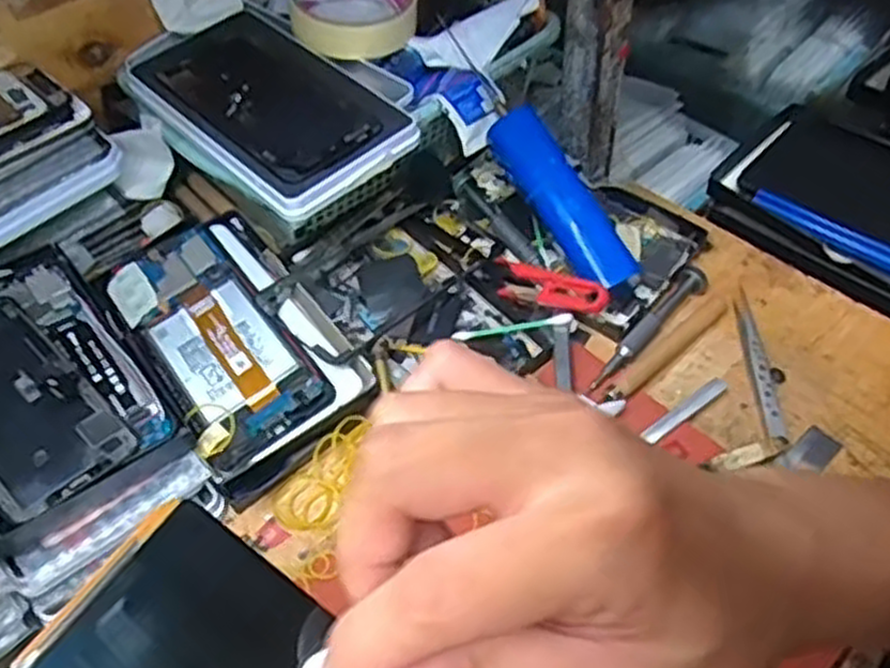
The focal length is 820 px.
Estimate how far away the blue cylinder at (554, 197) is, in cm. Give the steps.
Edges: (502, 115), (619, 284)
Physical size across the view ~ 12.8 cm
Apparent size = sqrt((619 - 502)**2 + (284 - 115)**2) = 206 px
Depth = focal length * physical size / apparent size = 820 * 12.8 / 206 = 51.0 cm
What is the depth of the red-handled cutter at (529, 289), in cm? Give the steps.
Edges: (466, 272), (607, 305)
Physical size across the view ~ 8.9 cm
Apparent size = sqrt((607 - 466)**2 + (305 - 272)**2) = 145 px
Depth = focal length * physical size / apparent size = 820 * 8.9 / 145 = 50.3 cm
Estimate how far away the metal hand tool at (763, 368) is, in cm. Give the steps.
Edges: (741, 287), (783, 448)
Physical size across the view ~ 9.6 cm
Apparent size = sqrt((783 - 741)**2 + (448 - 287)**2) = 166 px
Depth = focal length * physical size / apparent size = 820 * 9.6 / 166 = 47.4 cm
